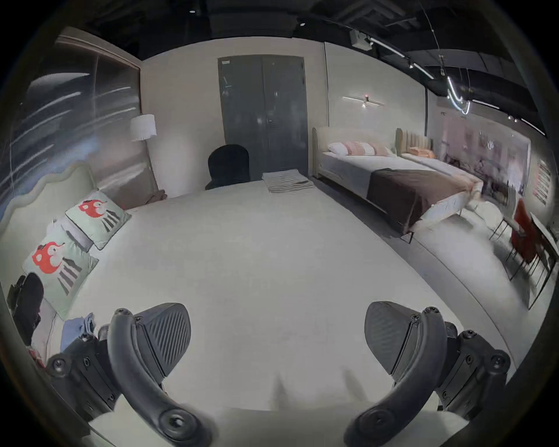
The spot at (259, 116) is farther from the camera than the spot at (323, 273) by 1.84 m.
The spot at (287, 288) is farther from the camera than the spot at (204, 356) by 0.17 m.
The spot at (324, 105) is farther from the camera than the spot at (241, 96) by 0.36 m.
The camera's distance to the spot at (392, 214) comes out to 1.39 m.
